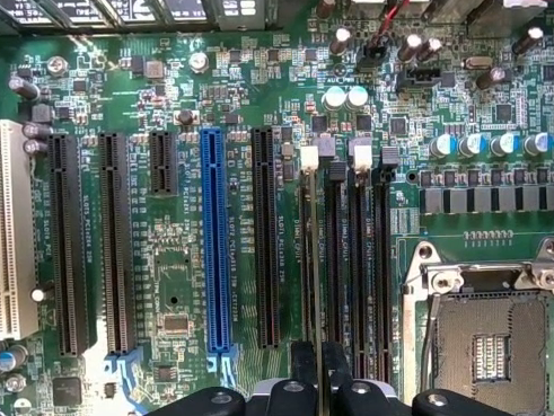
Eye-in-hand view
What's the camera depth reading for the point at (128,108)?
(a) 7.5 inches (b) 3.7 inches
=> a
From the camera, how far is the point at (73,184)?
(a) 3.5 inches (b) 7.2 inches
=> b
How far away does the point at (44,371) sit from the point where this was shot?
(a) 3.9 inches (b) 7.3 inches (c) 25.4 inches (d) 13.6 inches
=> b
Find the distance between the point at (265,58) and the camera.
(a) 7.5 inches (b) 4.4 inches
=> a
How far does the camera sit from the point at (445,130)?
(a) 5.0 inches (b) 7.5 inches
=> b
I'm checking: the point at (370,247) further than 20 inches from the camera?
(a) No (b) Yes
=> a
